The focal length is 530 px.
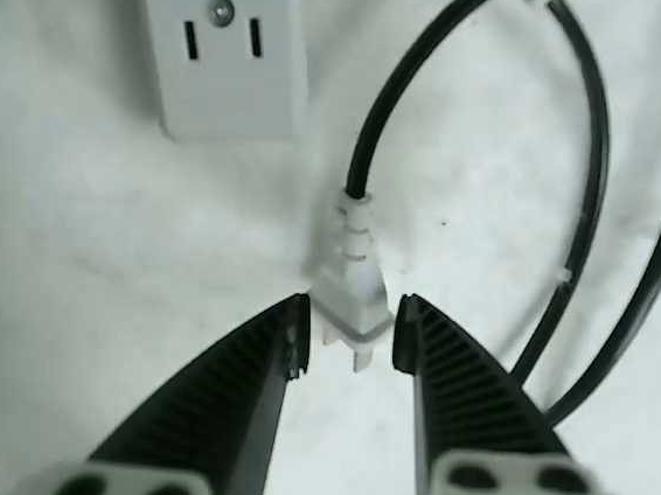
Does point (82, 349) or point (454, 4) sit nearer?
point (454, 4)

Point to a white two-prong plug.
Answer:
(353, 294)

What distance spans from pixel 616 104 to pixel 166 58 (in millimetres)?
101

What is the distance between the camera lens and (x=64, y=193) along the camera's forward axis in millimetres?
137

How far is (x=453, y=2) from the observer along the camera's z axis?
102 millimetres

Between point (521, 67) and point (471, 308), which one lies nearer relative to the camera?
point (521, 67)

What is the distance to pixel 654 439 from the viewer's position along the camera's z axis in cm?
16.8

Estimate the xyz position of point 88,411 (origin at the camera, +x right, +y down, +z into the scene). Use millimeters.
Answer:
(-76, 52, 170)

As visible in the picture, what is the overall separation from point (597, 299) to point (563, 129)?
0.170 feet

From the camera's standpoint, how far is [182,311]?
0.498ft

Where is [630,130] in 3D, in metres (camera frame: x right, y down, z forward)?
(0.072, -0.028, 0.125)

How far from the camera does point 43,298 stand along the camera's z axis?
15.1cm

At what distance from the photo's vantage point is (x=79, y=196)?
0.451ft

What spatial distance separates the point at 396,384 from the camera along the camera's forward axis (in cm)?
16.1

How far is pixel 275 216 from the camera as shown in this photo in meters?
0.138

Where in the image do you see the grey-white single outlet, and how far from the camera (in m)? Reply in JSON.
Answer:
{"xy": [224, 48], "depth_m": 0.100}

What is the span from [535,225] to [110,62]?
111 millimetres

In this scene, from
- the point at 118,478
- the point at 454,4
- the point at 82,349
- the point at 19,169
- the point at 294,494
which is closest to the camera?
the point at 118,478

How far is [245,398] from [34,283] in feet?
0.285
